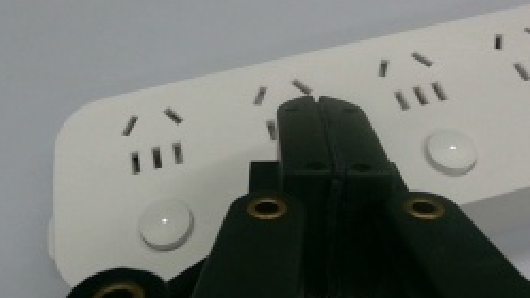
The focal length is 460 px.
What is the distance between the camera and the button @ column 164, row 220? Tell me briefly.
Measured from the camera, the button @ column 164, row 220 is 125 mm away.
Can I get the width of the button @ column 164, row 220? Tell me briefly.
The real width of the button @ column 164, row 220 is roughly 14 mm.
